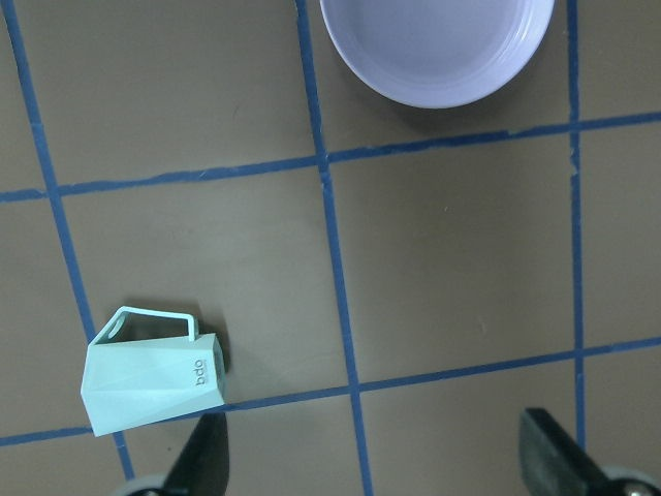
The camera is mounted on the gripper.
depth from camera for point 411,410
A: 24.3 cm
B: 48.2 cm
B

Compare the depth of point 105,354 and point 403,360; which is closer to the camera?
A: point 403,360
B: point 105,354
B

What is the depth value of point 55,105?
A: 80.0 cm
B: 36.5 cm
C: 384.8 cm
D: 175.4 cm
B

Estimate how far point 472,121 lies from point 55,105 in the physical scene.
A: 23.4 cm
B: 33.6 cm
B

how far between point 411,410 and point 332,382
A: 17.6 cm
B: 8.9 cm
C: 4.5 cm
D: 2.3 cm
B

